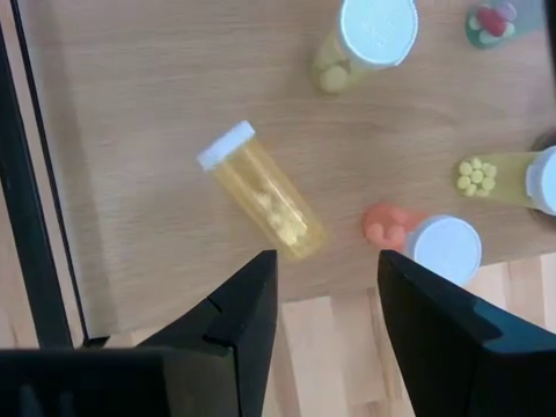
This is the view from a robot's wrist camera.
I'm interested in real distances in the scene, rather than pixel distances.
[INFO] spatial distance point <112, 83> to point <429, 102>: 15 centimetres
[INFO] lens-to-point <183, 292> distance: 18 centimetres
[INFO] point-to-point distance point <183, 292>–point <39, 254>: 6 centimetres
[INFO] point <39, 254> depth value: 14 centimetres
